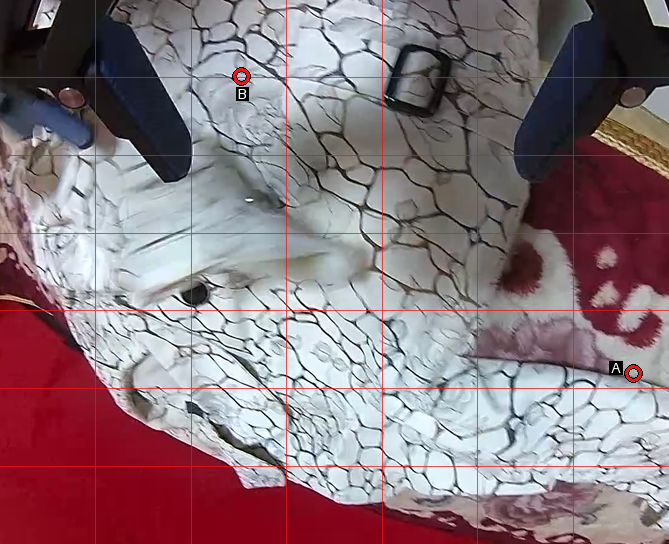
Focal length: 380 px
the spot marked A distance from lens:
192 mm.
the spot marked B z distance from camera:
192 mm.
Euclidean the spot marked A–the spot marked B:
312 mm.
